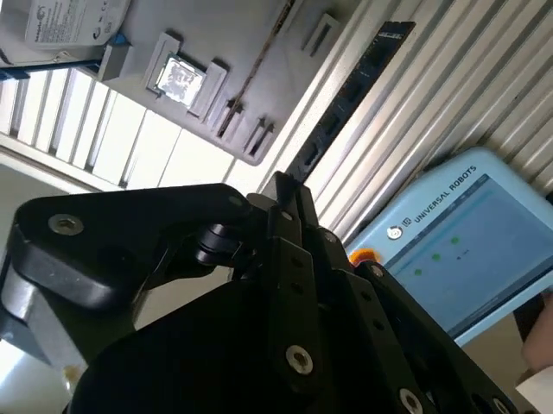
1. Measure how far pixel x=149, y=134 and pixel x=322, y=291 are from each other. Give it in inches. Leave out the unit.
12
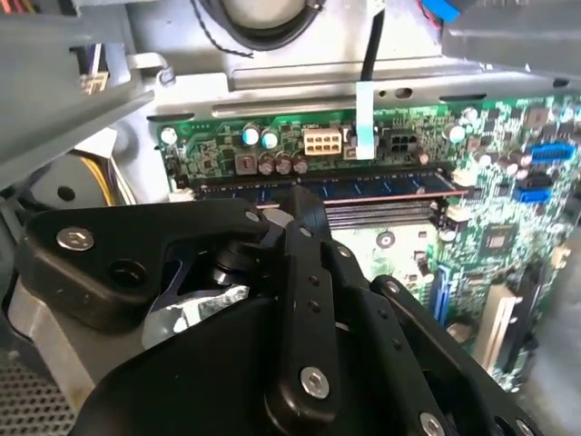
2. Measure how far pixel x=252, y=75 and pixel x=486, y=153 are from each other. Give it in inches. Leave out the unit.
5
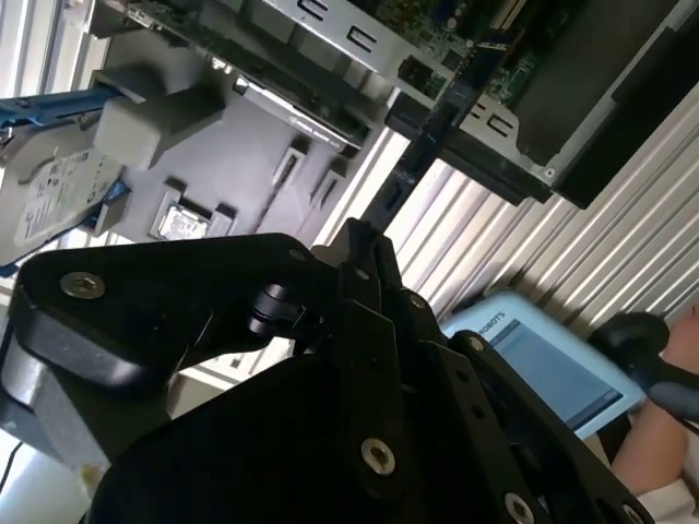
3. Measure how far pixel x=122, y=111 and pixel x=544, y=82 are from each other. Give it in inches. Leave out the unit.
11
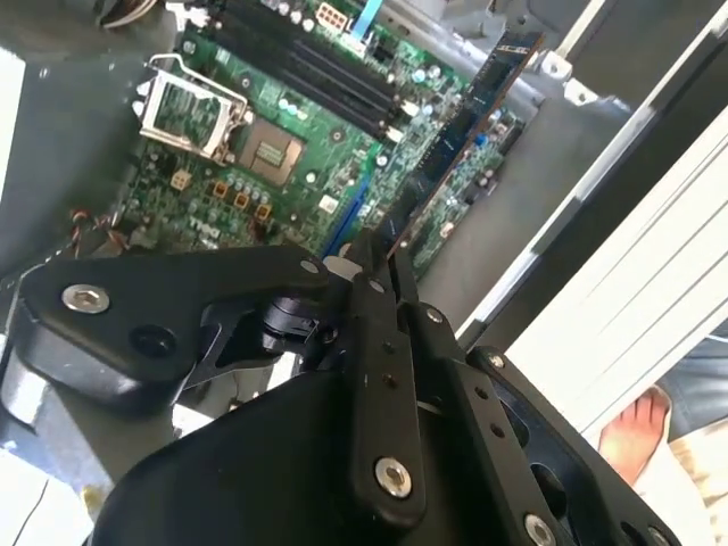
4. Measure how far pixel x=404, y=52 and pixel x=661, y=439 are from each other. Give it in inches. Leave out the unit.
34
